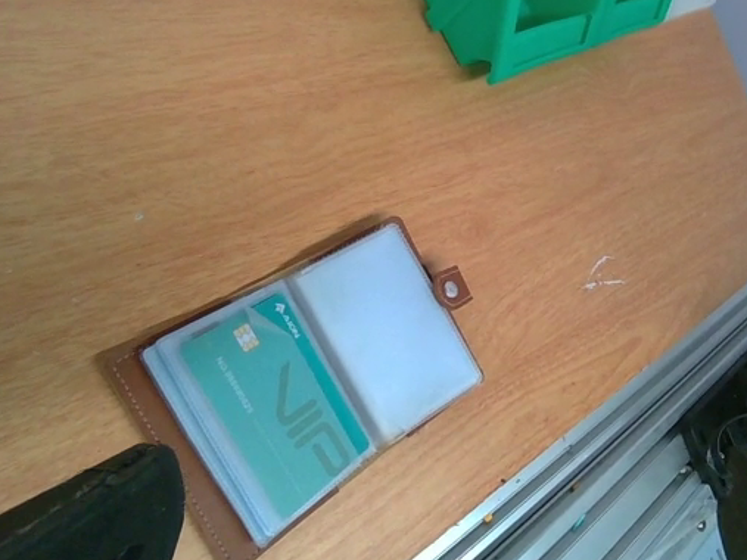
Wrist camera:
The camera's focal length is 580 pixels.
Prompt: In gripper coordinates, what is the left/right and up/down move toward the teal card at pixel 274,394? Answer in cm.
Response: Left: 7.8 centimetres, down: 8.6 centimetres

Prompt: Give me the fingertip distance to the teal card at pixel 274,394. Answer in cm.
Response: 17.7 centimetres

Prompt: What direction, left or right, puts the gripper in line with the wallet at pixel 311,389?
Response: Left

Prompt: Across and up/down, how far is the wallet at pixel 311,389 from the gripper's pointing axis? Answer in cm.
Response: Left: 6.5 centimetres, down: 9.2 centimetres

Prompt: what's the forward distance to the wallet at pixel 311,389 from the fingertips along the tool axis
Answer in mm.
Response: 144 millimetres

